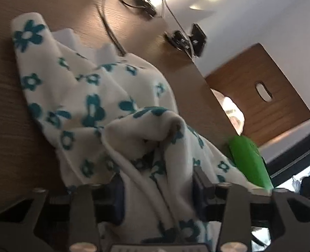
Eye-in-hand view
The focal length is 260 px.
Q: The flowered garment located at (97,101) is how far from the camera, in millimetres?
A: Roughly 169 millimetres from the viewpoint.
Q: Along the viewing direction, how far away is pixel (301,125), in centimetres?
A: Close to 81.3 centimetres.
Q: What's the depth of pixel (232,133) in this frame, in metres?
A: It's 0.497 metres away.
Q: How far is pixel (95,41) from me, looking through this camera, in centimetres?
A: 30.8 centimetres, roughly.
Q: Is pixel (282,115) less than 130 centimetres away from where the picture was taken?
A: Yes
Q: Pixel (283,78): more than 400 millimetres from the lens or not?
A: Yes
